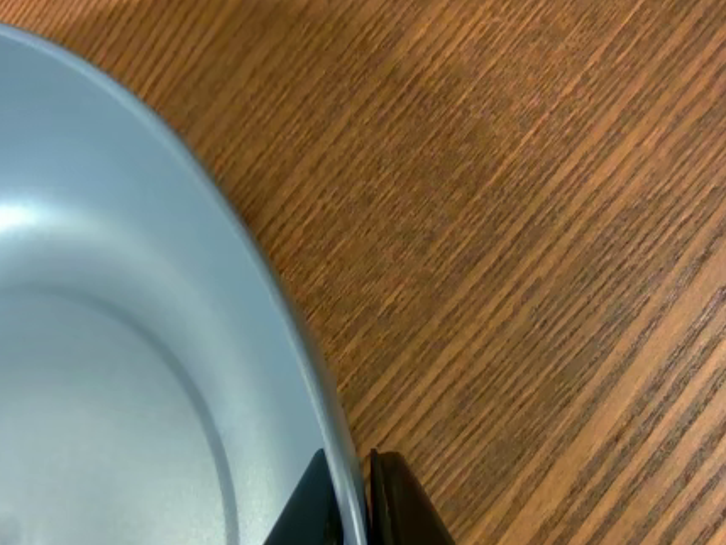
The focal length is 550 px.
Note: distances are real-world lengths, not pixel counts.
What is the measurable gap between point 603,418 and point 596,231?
37 millimetres

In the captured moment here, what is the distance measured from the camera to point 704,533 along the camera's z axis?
98 mm

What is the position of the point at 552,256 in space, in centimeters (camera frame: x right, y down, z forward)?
(3.9, -0.3, 11.1)

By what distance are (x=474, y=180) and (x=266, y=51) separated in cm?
6.1

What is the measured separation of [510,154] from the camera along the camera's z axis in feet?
0.38

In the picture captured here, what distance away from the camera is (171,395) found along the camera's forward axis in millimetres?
119

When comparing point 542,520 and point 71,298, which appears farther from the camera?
point 71,298

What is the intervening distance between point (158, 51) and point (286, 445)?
10.4 centimetres

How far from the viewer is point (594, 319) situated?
10.7 centimetres

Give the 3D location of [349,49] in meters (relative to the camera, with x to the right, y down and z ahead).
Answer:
(-0.003, -0.052, 0.128)

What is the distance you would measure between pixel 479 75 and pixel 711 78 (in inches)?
1.82

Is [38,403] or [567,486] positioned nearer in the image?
[567,486]

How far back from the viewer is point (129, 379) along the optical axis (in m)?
0.12

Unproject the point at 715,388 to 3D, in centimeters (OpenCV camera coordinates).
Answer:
(6.6, 2.2, 10.1)

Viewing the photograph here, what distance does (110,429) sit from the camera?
0.12m

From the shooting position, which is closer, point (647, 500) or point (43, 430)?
point (647, 500)

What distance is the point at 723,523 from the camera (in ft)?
0.32

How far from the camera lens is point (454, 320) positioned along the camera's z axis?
4.48 inches

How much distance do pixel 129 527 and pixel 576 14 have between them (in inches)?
5.78

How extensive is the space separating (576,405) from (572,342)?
0.01 m

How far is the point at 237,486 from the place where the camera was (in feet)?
0.37
